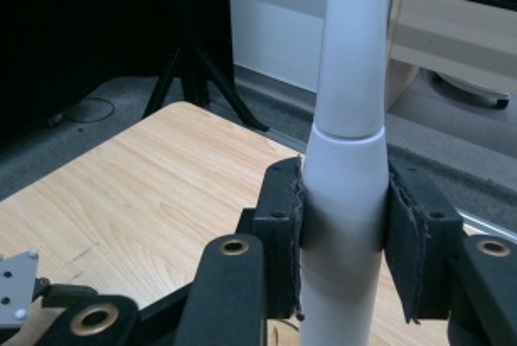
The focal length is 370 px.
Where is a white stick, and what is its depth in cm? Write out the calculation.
Location: (346, 174)
Endpoints: (303, 164), (386, 166)
Apparent size = √((386 - 303)² + (166 - 164)²) = 83 px
Real size ≈ 2.0 cm
Depth = focal length × real size / apparent size = 370 × 2.0 / 83 = 8.9 cm
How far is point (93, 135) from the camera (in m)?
1.485
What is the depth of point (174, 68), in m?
1.447
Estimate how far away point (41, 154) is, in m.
1.393
